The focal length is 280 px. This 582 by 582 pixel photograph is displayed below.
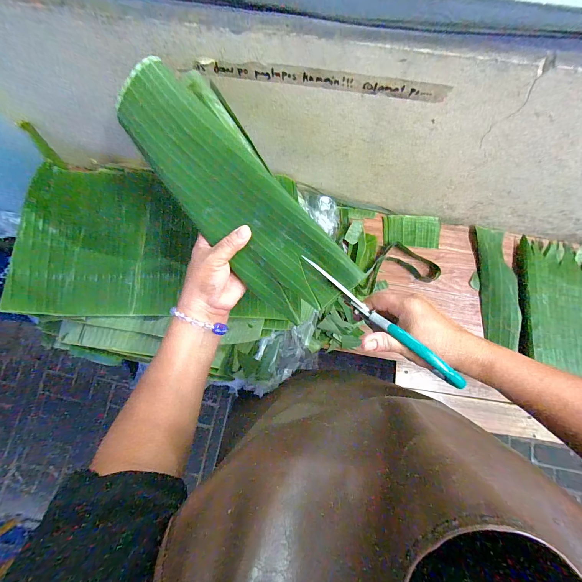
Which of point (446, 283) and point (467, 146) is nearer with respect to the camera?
point (467, 146)

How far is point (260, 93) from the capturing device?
0.39 meters

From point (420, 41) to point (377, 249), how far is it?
0.35 metres

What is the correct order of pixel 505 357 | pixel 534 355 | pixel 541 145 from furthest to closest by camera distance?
pixel 534 355, pixel 541 145, pixel 505 357

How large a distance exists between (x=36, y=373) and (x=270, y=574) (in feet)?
1.77

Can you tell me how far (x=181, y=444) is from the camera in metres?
0.31

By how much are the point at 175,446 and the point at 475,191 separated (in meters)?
0.60

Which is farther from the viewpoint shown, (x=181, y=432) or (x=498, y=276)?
(x=498, y=276)

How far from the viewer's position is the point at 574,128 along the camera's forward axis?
35.8 cm

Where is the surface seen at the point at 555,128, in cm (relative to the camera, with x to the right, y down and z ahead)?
(33.8, -20.8, 36.2)

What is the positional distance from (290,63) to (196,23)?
4.33 inches

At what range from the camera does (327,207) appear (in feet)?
1.94

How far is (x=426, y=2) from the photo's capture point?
274 mm

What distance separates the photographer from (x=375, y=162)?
480 millimetres

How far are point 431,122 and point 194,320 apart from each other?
403mm

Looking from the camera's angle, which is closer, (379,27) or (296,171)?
(379,27)

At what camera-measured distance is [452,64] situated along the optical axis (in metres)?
0.31

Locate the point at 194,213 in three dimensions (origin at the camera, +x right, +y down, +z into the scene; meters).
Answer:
(-0.117, -0.094, 0.341)

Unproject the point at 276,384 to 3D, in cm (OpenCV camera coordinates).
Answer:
(-2.4, 15.8, 47.9)

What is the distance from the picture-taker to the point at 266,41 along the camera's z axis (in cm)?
32.1

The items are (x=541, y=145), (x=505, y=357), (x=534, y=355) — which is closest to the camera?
(x=505, y=357)

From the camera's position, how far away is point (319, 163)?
0.51 m

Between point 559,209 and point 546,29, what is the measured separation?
361 mm
